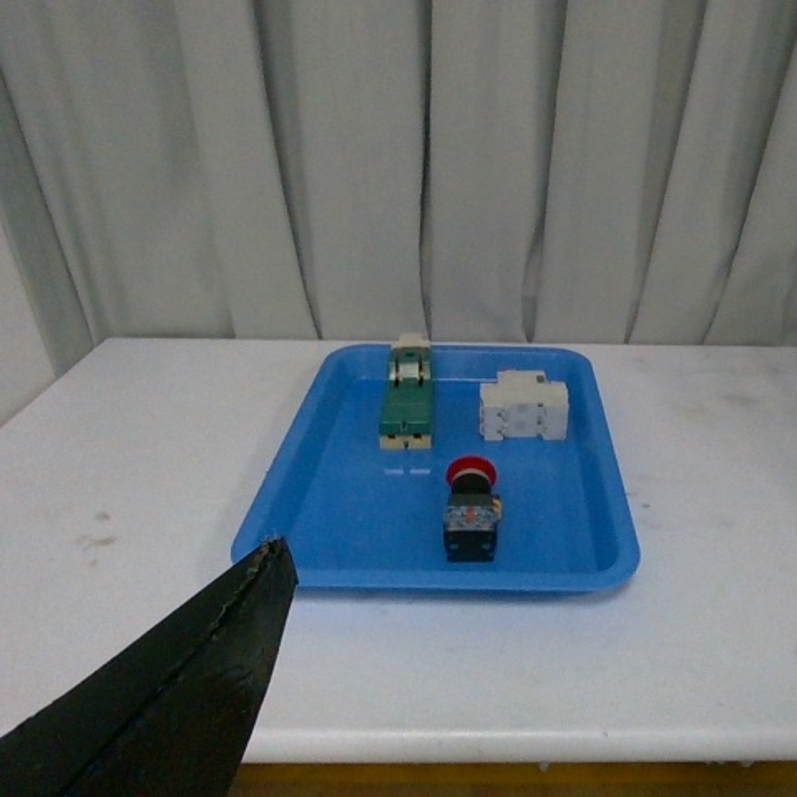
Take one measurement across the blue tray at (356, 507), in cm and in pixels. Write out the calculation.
True span ~ 26.9 cm
Edge pixels: (271, 465), (618, 471)
Apparent span = sqrt((618 - 271)**2 + (471 - 465)**2) = 347 px
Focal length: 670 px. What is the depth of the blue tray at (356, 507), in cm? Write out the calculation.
Distance = focal length * true span / apparent span = 670 * 26.9 / 347 = 51.9 cm
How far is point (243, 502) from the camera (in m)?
0.519
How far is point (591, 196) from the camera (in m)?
0.664
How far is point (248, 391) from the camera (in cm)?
67.0
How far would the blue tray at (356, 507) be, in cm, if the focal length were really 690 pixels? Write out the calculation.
Distance = focal length * true span / apparent span = 690 * 26.9 / 347 = 53.5 cm
